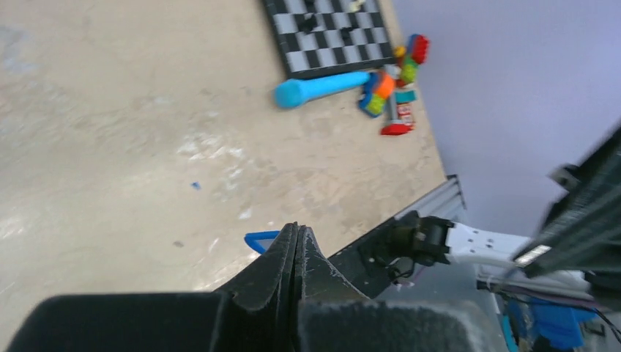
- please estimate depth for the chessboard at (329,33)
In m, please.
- 0.64 metres
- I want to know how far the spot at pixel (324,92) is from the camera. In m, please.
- 0.60 metres
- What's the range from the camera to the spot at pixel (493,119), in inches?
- 29 inches
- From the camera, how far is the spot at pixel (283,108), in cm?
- 58 centimetres
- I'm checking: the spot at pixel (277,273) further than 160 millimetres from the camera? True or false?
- false
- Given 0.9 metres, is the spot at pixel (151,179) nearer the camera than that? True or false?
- true
